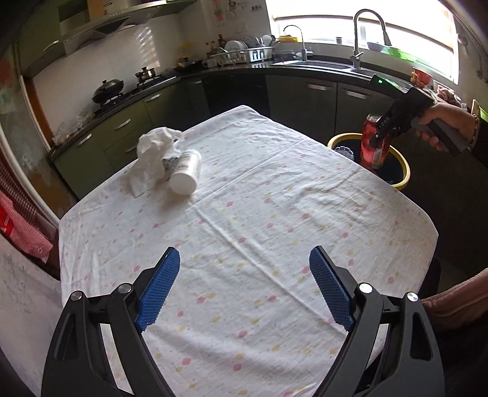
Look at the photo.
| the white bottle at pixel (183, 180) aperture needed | 4 cm |
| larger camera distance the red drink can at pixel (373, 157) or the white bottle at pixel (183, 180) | the red drink can |
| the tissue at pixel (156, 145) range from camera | 34 cm |
